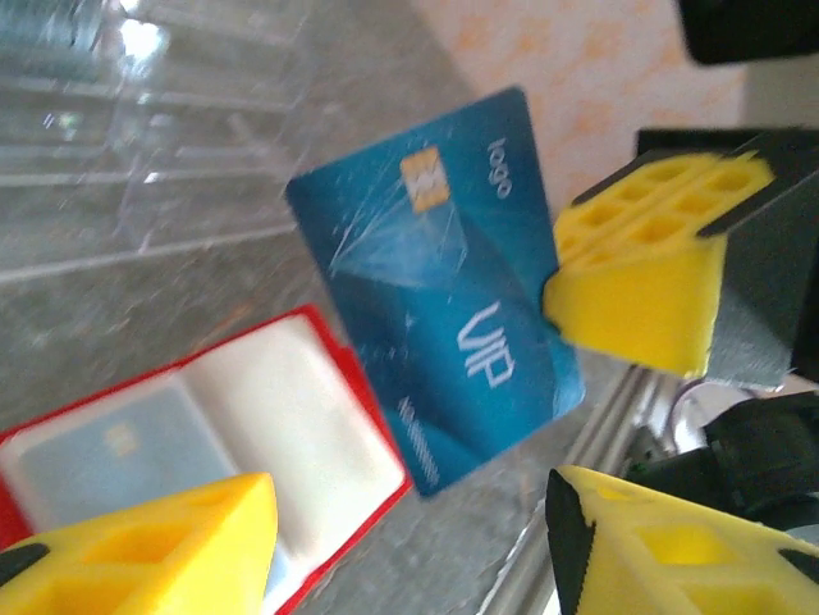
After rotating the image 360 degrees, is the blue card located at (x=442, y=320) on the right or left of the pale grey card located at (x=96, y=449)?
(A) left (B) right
B
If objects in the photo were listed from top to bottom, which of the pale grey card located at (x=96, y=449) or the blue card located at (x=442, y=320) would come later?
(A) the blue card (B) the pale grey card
B
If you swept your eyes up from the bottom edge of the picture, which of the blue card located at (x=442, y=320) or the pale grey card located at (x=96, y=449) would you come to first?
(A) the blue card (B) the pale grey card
B
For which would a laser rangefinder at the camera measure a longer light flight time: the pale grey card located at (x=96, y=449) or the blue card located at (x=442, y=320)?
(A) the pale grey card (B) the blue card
A
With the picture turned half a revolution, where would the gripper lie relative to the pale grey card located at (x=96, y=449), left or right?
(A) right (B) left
B
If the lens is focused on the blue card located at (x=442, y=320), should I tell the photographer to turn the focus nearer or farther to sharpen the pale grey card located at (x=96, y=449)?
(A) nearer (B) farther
B
